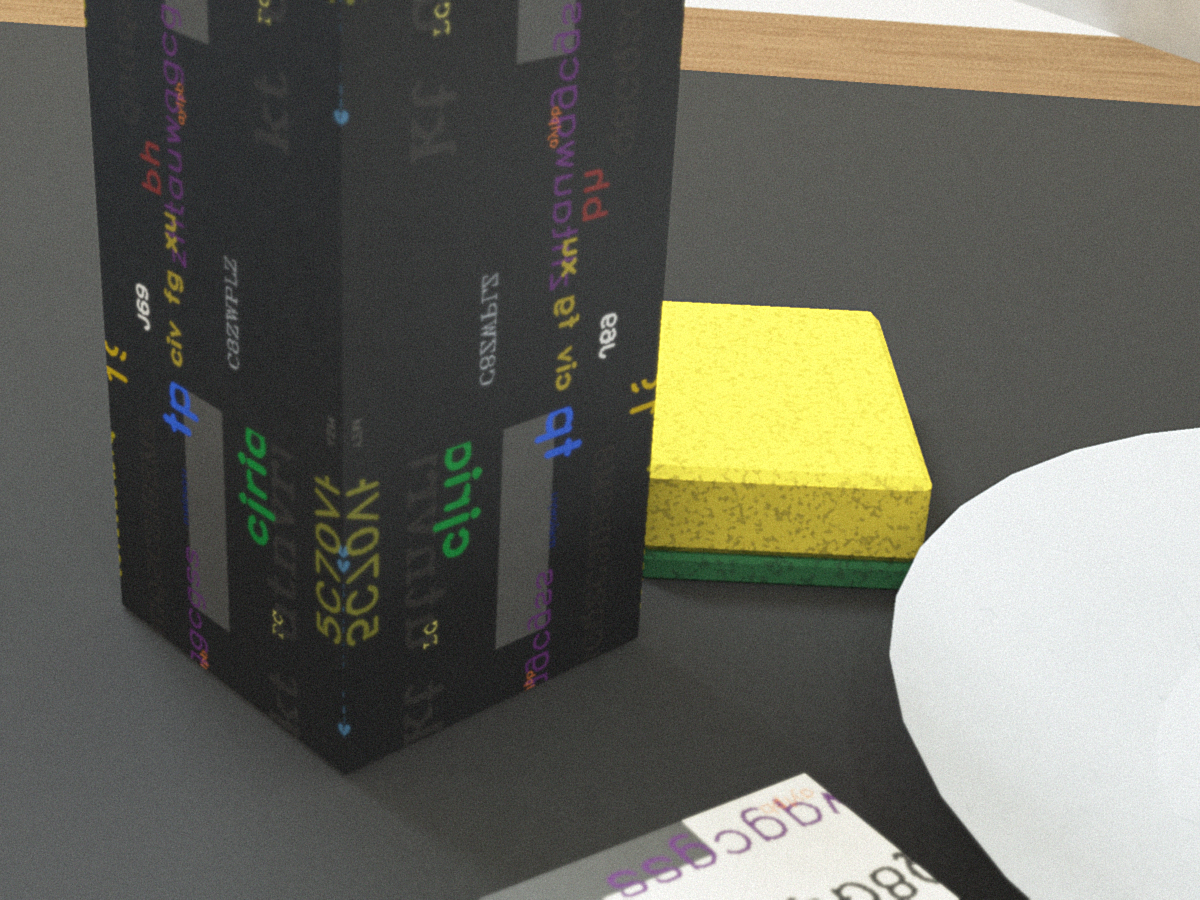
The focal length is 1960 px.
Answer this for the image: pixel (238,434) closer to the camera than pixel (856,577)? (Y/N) Y.
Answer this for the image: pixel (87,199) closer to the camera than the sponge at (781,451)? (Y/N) N.
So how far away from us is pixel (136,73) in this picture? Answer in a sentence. Seen from the camera, pixel (136,73) lies at a depth of 30.7 cm.
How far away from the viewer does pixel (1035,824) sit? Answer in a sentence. From the viewpoint of this photo, pixel (1035,824) is 29.2 cm away.
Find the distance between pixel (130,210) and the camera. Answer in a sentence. The camera is separated from pixel (130,210) by 32.0 cm.
